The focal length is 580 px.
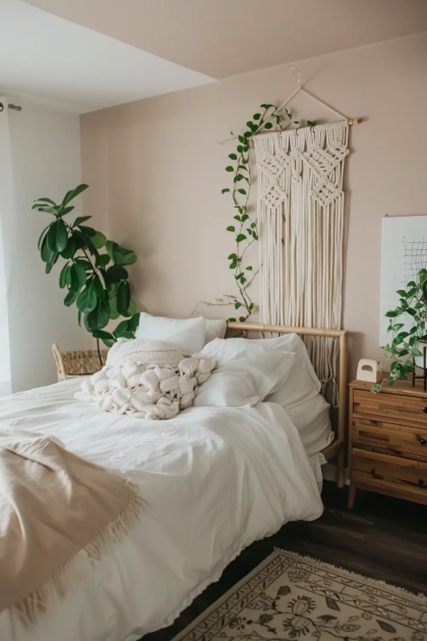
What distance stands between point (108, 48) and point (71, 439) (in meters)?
2.17

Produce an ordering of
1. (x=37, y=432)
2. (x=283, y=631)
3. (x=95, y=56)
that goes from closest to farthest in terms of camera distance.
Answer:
(x=283, y=631), (x=37, y=432), (x=95, y=56)

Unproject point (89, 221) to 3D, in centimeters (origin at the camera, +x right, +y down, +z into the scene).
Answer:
(-100, -80, 470)

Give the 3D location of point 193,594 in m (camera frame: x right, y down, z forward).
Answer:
(-0.07, 0.97, 2.05)

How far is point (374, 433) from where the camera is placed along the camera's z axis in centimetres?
297

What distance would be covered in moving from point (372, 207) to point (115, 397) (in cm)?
173

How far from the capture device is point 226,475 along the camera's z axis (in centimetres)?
232

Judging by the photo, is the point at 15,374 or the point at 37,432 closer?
the point at 37,432

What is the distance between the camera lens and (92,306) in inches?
159

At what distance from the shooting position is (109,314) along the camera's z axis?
413 cm

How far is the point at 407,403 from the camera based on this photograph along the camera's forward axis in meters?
2.85

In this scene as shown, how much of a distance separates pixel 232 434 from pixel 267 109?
205 centimetres

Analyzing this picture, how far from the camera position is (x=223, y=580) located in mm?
2475

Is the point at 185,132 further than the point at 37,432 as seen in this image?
Yes

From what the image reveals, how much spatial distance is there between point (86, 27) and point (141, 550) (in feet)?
7.51

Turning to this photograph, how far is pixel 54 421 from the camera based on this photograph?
9.23 ft

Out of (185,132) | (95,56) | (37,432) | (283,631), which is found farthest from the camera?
(185,132)

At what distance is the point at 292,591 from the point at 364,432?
0.94 meters

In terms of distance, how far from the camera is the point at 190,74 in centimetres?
365

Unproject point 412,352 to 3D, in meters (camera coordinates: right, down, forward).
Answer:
(0.99, 0.16, 2.90)

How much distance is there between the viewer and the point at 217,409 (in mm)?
2770

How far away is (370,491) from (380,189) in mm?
1636

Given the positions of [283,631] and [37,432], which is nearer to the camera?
[283,631]
